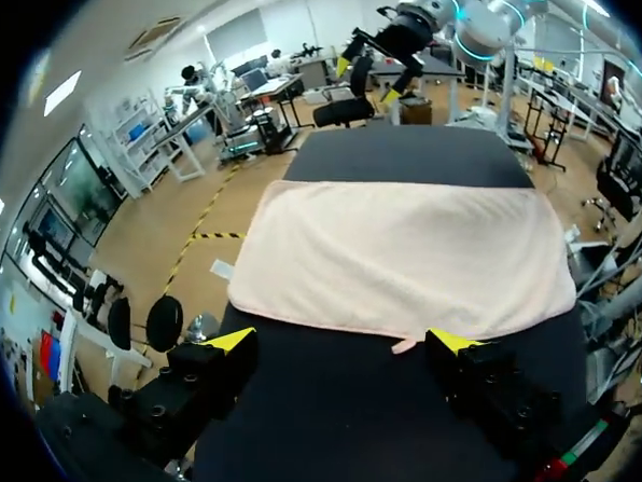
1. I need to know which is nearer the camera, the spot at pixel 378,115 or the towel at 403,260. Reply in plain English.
Of the towel at 403,260 and the spot at pixel 378,115, the one nearer the lens is the towel at 403,260.
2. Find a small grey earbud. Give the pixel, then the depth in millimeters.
I don't see a small grey earbud.
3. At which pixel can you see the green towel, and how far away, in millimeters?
There isn't a green towel in this view.
